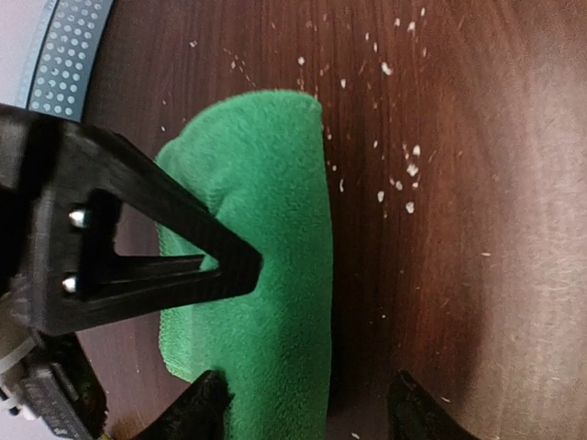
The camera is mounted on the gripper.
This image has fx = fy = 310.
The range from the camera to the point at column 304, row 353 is 0.105 m.
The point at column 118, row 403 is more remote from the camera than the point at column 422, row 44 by 0.171 m.
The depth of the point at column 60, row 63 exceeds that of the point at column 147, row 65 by 0.034 m.
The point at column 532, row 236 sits 0.093 m from the camera.
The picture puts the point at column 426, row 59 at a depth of 0.110 m.
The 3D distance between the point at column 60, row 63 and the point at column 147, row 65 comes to 0.168 m.
